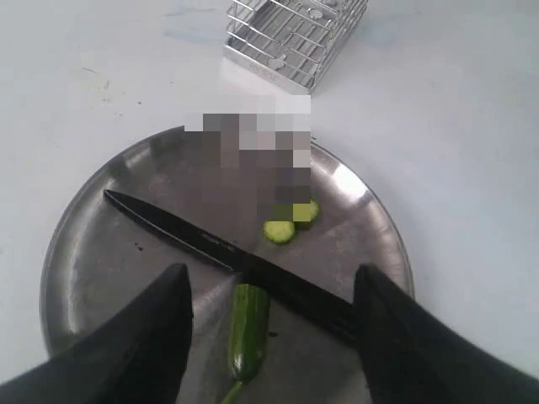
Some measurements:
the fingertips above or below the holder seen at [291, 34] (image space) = below
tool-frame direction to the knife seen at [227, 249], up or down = down
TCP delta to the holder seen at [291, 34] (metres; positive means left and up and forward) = -0.03, 0.06, 0.41
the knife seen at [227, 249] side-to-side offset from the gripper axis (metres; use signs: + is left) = 0.03
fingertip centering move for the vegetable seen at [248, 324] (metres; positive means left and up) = 0.01, -0.11
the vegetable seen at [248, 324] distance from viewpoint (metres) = 0.27
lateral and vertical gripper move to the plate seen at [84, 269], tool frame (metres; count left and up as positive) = 0.13, -0.09
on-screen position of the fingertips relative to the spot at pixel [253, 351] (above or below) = above
